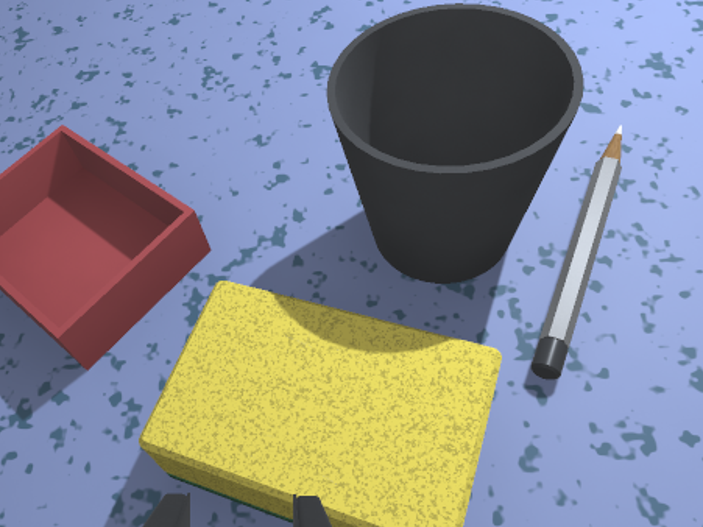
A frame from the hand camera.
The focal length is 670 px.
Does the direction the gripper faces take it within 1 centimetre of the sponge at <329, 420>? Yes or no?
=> no
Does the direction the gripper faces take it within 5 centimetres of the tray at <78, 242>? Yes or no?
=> no
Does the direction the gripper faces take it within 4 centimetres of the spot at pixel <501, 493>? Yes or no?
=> no
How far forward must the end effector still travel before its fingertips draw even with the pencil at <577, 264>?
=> roughly 112 millimetres
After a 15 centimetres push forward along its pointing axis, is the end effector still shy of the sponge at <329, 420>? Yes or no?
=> no
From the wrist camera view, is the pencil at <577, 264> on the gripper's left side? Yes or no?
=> no
